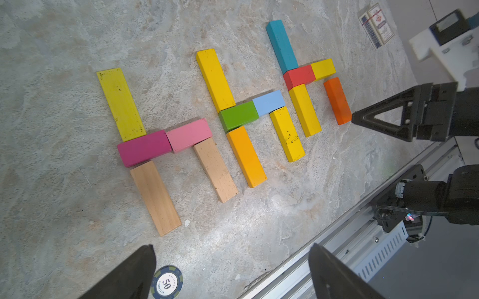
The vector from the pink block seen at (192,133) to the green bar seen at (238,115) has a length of 7.9 cm.
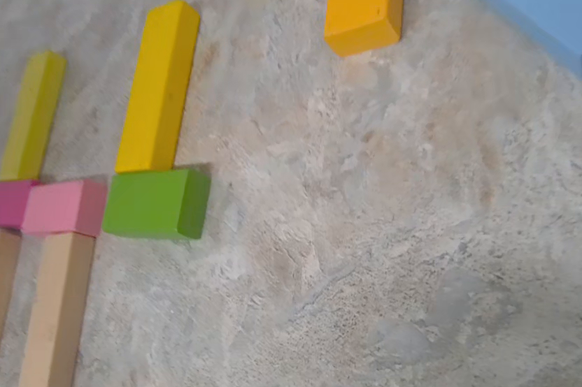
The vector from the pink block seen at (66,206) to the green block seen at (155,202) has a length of 8.1 cm.
